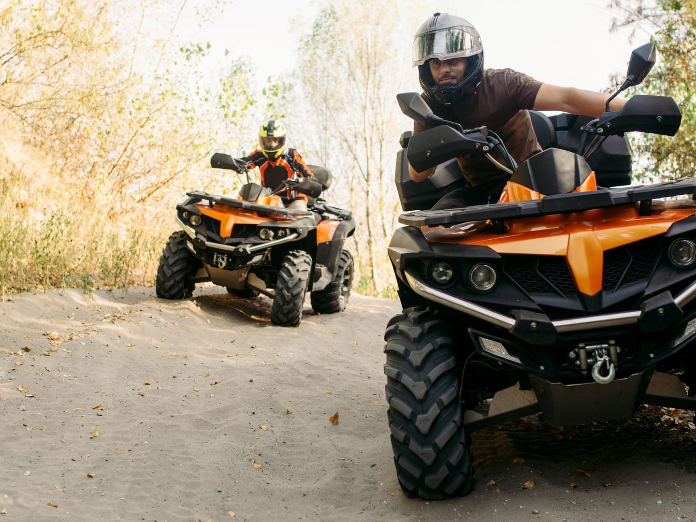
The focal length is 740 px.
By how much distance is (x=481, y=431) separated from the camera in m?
4.45

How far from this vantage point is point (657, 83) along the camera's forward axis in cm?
1101

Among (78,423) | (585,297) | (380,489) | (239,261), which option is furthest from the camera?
(239,261)

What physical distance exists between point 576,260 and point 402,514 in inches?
52.0

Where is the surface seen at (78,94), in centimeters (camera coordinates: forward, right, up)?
(1300, -462, 286)

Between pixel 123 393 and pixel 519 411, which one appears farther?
pixel 123 393

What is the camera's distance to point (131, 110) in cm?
1594

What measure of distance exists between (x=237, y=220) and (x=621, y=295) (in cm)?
617

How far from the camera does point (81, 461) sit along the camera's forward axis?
402 cm

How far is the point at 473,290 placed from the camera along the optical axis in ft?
10.2

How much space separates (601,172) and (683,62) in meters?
6.97

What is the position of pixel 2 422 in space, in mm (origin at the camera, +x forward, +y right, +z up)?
(4622, -2100, -980)

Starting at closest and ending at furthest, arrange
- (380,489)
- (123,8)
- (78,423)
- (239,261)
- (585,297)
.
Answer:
(585,297) → (380,489) → (78,423) → (239,261) → (123,8)

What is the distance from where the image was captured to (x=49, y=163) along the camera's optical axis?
45.6 ft

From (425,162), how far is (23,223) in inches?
353

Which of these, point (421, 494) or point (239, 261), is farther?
point (239, 261)

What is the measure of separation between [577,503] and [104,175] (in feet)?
45.3

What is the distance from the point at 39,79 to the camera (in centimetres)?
1356

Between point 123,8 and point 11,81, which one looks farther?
point 123,8

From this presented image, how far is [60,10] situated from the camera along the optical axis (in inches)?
503

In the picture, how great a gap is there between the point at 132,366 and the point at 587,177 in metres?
4.23

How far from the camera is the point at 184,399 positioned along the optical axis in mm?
5369

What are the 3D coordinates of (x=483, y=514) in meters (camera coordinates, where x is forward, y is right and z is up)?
(3.11, 0.57, -1.07)
